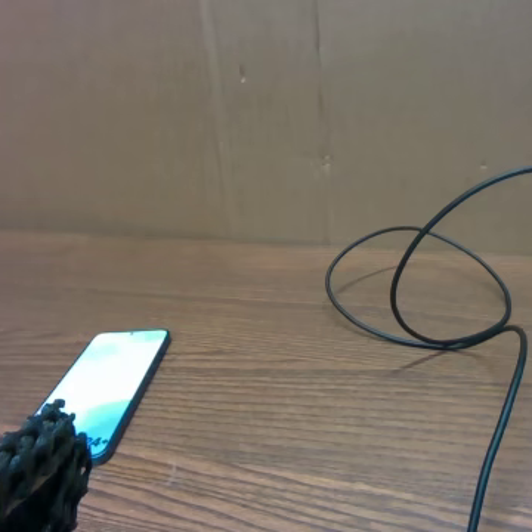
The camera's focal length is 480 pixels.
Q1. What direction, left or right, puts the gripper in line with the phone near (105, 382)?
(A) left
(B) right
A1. (A)

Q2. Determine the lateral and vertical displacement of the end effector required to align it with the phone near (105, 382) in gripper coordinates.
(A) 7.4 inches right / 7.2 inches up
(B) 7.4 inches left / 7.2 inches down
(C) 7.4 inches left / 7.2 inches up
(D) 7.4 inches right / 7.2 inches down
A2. (B)

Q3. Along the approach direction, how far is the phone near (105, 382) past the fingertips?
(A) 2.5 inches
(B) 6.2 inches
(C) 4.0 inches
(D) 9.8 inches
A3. (D)

